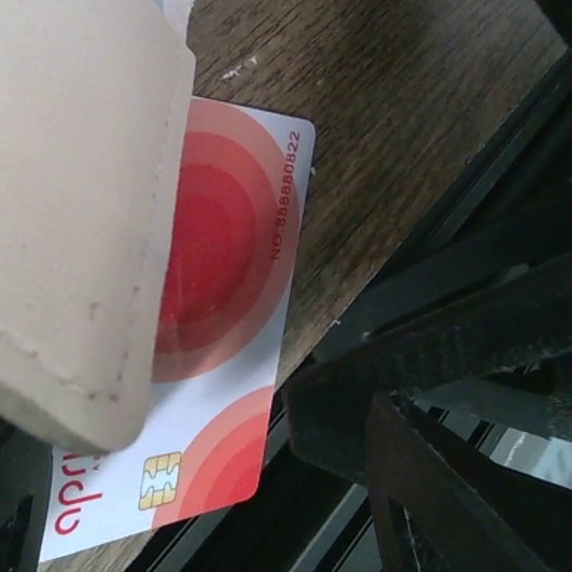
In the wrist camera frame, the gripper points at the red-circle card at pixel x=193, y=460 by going down.
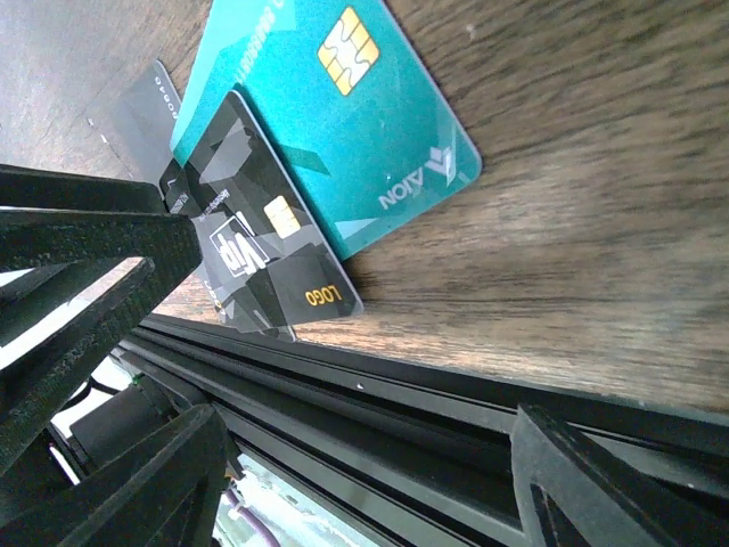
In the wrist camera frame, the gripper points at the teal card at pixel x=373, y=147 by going up.
